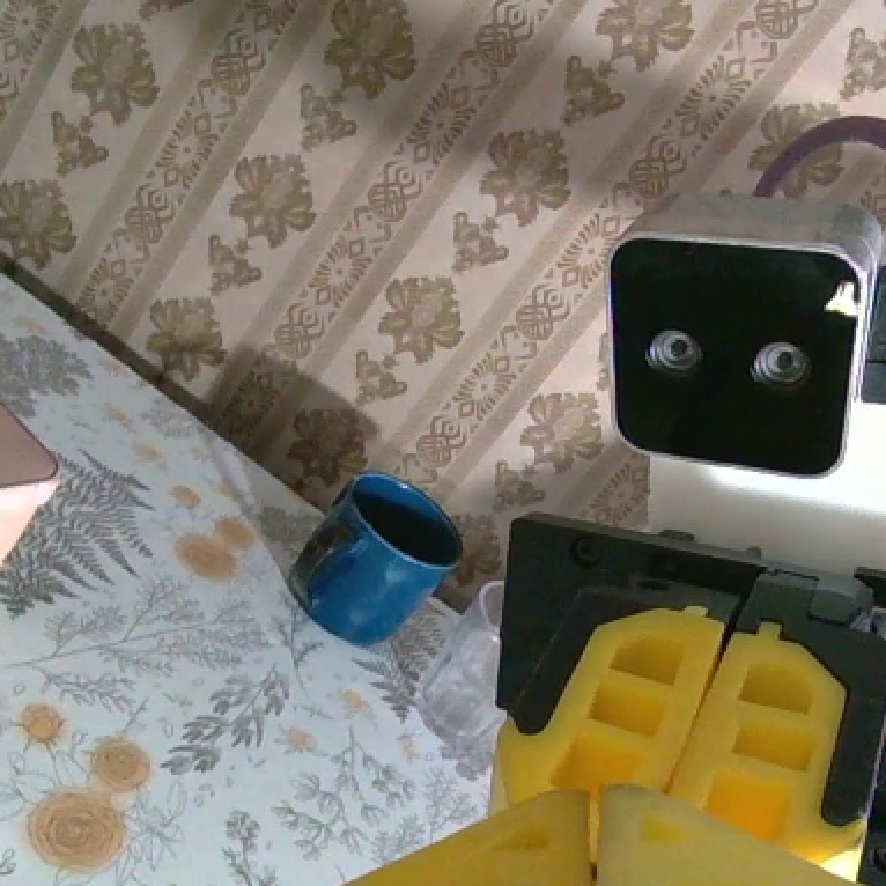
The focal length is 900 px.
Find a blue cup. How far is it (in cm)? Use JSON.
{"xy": [382, 544], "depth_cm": 55.5}
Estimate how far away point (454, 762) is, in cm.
58.1
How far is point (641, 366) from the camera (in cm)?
15.6
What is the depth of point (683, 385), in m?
0.155
